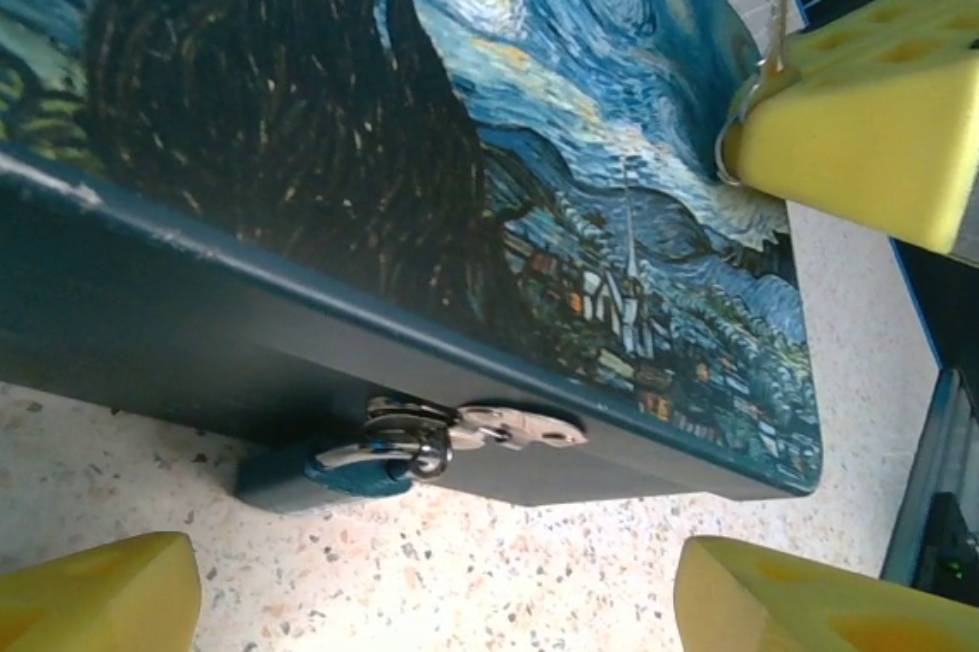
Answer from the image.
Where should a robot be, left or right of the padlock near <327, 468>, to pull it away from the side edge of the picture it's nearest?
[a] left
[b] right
[b] right
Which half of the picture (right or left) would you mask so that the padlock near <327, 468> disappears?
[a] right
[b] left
[b] left
